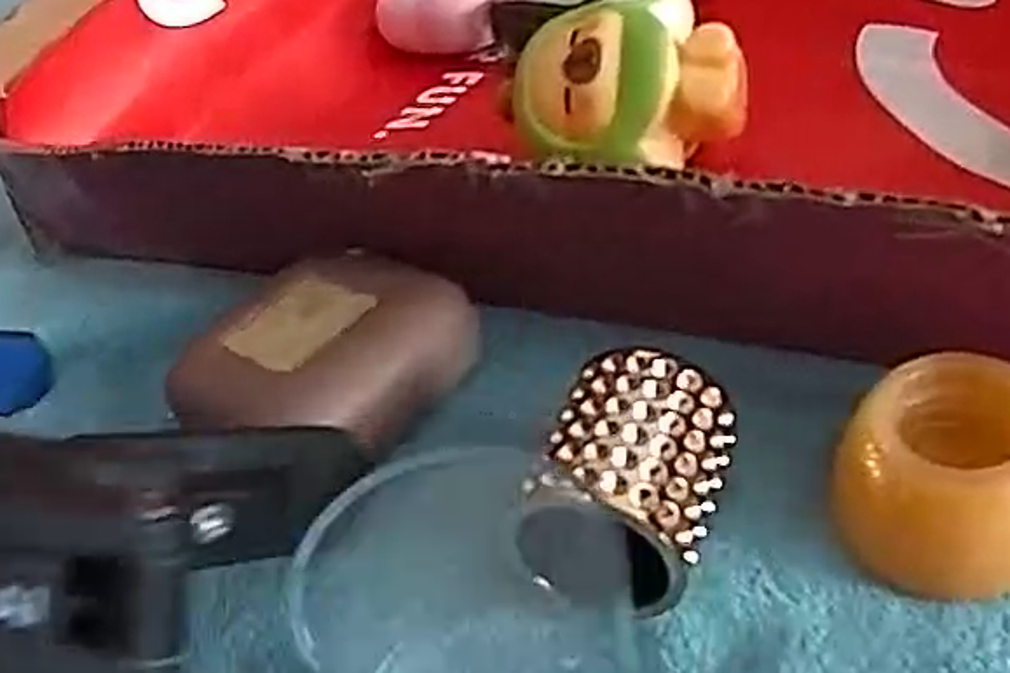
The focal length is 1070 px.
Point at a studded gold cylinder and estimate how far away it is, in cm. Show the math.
Location: (639, 438)
Opposite edges: (547, 450), (716, 502)
Size in the image = √((716 − 547)² + (502 − 450)²) = 177 px
Physical size ≈ 2.4 cm
Depth = focal length × physical size / size in the image = 1070 × 2.4 / 177 = 14.5 cm
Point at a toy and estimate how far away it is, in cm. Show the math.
Location: (620, 84)
Opposite edges: (515, 77), (747, 77)
Size in the image = 747 − 515 = 232 px
Physical size ≈ 4.7 cm
Depth = focal length × physical size / size in the image = 1070 × 4.7 / 232 = 21.7 cm
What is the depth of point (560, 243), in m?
0.173
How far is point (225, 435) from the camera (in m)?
0.139
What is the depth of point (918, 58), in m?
0.254
